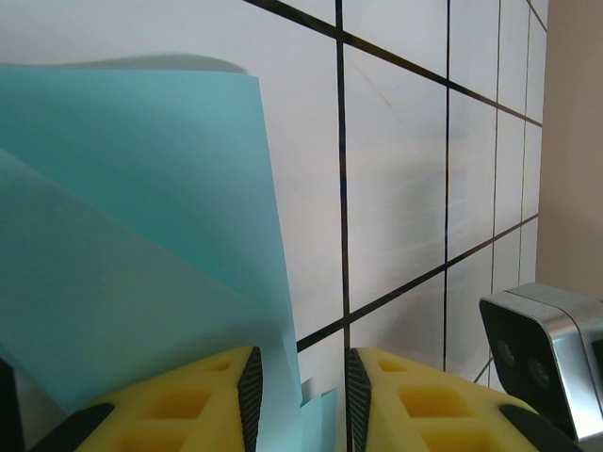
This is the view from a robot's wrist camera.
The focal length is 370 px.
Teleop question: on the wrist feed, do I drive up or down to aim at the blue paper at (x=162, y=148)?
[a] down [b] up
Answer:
[b] up
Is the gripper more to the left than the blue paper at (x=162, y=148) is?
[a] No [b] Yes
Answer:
[a] No
